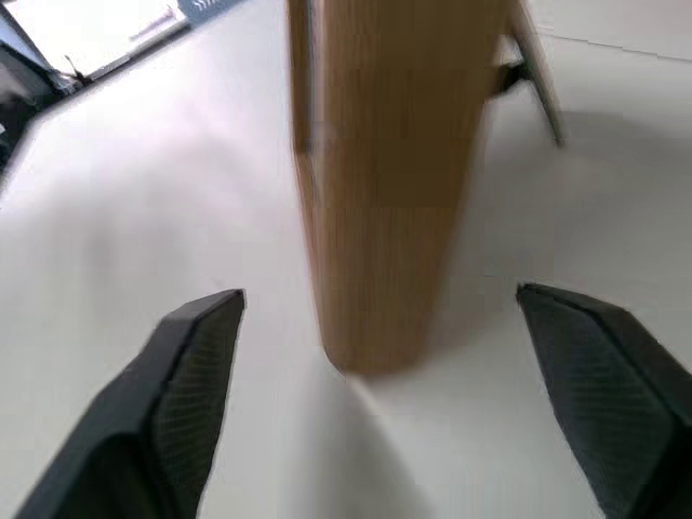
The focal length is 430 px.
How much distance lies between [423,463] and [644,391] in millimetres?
60

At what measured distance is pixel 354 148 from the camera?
0.272ft

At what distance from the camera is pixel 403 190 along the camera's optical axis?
0.085m

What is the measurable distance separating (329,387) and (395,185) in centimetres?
7.2

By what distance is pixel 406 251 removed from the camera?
0.313ft

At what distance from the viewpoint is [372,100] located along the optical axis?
76 millimetres

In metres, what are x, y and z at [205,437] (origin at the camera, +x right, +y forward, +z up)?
(-0.024, 0.075, -0.031)

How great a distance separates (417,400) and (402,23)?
0.092 metres

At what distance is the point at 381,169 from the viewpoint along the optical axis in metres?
0.082

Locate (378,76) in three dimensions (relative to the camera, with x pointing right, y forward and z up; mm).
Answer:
(7, 73, 32)

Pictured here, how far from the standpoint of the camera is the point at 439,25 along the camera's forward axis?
70mm

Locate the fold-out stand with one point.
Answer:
(533, 69)

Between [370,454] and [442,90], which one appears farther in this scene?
[370,454]

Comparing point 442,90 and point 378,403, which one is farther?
point 378,403

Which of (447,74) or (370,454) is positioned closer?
(447,74)

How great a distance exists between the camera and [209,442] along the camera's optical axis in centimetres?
7.7

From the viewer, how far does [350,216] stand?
0.292 ft

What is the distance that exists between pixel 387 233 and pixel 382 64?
0.033 meters
